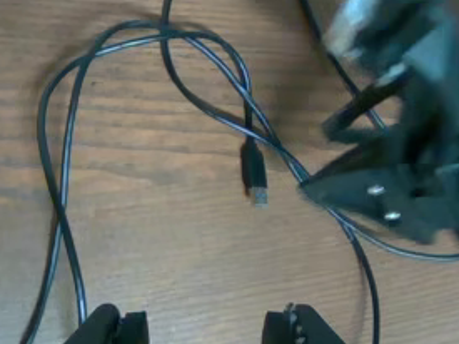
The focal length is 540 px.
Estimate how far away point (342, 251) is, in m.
0.40
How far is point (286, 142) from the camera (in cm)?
40.1
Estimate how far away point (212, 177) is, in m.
0.37
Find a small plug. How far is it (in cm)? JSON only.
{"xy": [252, 159], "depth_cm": 38.3}
